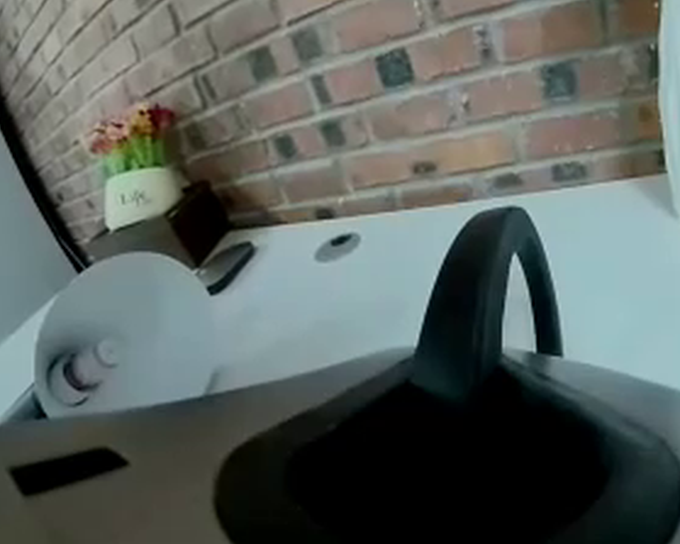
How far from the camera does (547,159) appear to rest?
1.127ft

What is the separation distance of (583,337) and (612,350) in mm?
21

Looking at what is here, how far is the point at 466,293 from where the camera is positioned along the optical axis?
3.80 inches

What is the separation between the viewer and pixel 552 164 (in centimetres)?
34.4

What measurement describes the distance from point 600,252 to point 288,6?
41.9 centimetres

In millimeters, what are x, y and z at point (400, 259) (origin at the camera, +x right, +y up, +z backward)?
(60, 11, -374)

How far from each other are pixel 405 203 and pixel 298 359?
244 mm

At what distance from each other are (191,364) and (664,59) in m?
0.424

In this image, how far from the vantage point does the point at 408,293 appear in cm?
32.8

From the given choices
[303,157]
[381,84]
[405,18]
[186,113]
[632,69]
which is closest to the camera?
[632,69]

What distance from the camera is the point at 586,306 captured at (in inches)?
8.66

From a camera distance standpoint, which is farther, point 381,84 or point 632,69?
point 381,84

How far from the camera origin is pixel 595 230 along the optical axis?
10.40 inches

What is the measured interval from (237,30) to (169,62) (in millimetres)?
152

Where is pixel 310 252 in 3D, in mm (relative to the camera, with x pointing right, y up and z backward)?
(-36, 23, -467)

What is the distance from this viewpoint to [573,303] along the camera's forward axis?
0.745 feet

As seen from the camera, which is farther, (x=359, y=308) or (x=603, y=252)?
(x=359, y=308)

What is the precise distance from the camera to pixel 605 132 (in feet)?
0.960

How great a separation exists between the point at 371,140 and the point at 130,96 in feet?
1.503

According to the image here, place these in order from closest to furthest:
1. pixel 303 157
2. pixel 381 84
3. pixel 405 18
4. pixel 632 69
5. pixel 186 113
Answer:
pixel 632 69 → pixel 405 18 → pixel 381 84 → pixel 303 157 → pixel 186 113

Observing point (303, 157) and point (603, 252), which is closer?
point (603, 252)

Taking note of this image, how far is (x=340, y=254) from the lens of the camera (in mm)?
432

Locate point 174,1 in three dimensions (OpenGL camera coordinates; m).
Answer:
(-0.257, 0.347, -0.433)
